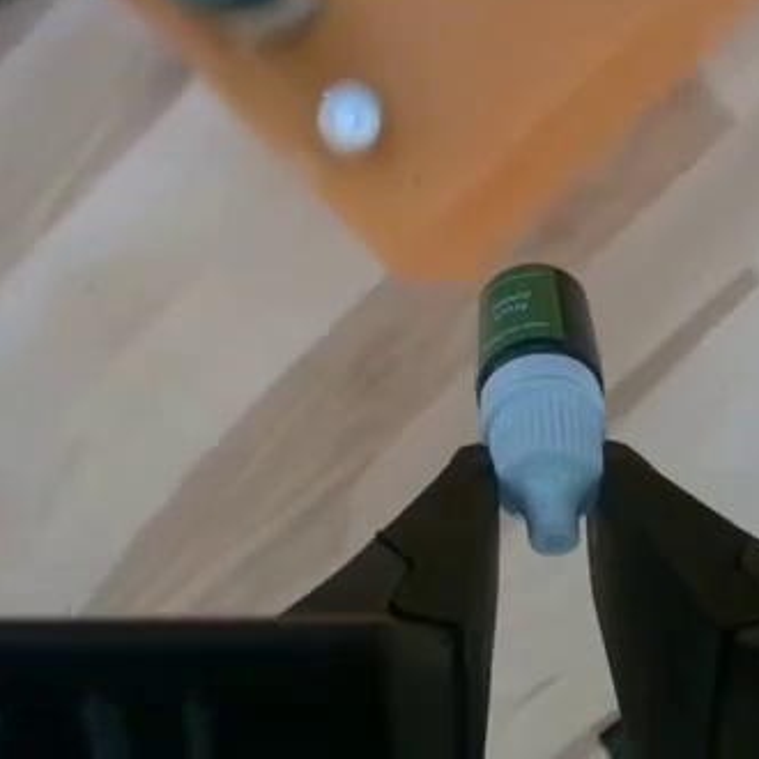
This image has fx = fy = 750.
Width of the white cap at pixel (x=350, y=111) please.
1.8 cm
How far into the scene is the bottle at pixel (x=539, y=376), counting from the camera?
10.5 cm
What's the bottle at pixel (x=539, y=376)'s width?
1.7 cm
